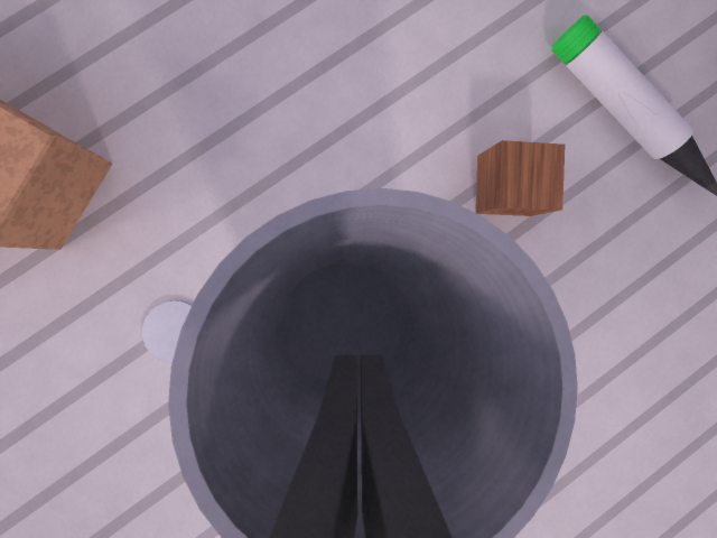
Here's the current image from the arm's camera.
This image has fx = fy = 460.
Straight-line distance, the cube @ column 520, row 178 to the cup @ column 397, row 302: 64 millimetres.
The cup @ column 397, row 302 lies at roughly 180 millimetres from the camera.
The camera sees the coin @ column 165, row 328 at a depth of 172 millimetres.
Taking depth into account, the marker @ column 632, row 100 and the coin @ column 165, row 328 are 198 millimetres apart.
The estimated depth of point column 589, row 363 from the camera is 194 millimetres.
